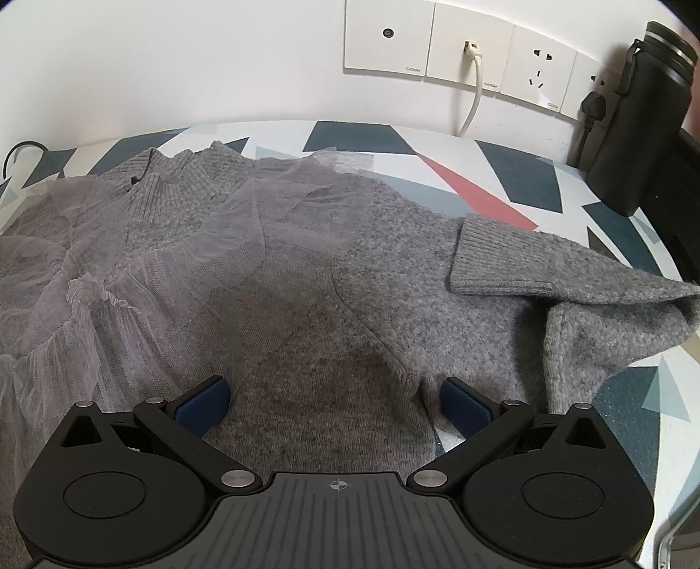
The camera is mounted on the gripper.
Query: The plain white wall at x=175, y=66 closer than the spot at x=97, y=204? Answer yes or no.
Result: no
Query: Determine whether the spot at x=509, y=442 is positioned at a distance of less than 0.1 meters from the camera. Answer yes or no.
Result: yes
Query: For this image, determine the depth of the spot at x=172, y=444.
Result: It's about 65 millimeters away.
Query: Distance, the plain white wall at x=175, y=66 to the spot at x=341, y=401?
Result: Straight line: 391 millimeters.
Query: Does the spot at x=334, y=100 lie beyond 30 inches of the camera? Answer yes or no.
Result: no
